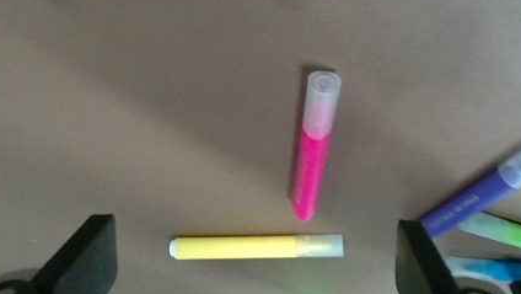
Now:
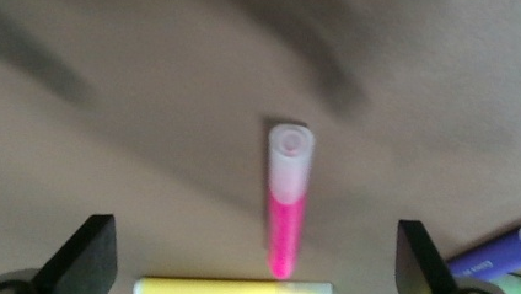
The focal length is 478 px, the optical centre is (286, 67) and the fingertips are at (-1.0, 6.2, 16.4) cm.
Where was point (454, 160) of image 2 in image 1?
[446, 100]
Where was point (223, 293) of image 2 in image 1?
[248, 247]
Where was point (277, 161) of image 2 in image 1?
[311, 110]
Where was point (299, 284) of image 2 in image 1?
[314, 237]
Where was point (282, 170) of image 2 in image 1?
[314, 118]
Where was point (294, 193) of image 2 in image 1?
[321, 141]
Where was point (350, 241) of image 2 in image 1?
[361, 188]
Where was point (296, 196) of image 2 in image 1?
[323, 144]
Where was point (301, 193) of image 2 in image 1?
[327, 141]
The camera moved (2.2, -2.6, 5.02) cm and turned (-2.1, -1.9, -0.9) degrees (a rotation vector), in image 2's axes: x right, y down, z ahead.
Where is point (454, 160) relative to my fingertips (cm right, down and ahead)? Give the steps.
Match in image 1: (446, 100)
Lens distortion: small
Corrected for the turn = (446, 100) rotated by (2.1, 1.9, 0.9) degrees = (463, 85)
Parallax in y = 85 − 160 = -75 px
Pixels from centre = 85 − 67 = 18 px
Depth = (focal length × move down − pixels from centre × move ahead) / parallax = (478 × (-2.6) − 18 × 5.02) / (-75) = (-1242.8 − 90.36) / (-75) = -1333.16 / (-75) = 17.8 cm
Right of the camera = (x − centre x) × depth / focal length = (454 − 286) × 17.8 / 478 = 6.3 cm
Down from the camera = (y − centre y) × depth / focal length = (160 − 67) × 17.8 / 478 = 3.5 cm
Offset = (right, down, depth) − fingertips = (6.3, 3.5, 17.8) − (-1.0, 6.2, 16.4) = (7.3, -2.7, 1.4) cm
Between the fingers? no
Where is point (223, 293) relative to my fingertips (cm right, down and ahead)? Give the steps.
Match in image 1: (248, 247)
Lens distortion: small
Corrected for the turn = (248, 247) rotated by (2.1, 1.9, 0.9) degrees = (262, 226)
Parallax in y = 226 − 293 = -67 px
Pixels from centre = 226 − 67 = 159 px
Depth = (focal length × move down − pixels from centre × move ahead) / parallax = (478 × (-2.6) − 159 × 5.02) / (-67) = (-1242.8 − 798.18) / (-67) = -2040.98 / (-67) = 30.5 cm
Right of the camera = (x − centre x) × depth / focal length = (223 − 286) × 30.5 / 478 = -4.0 cm
Down from the camera = (y − centre y) × depth / focal length = (293 − 67) × 30.5 / 478 = 14.4 cm
Offset = (right, down, depth) − fingertips = (-4.0, 14.4, 30.5) − (-1.0, 6.2, 16.4) = (-3.0, 8.2, 14.1) cm
Between the fingers? no
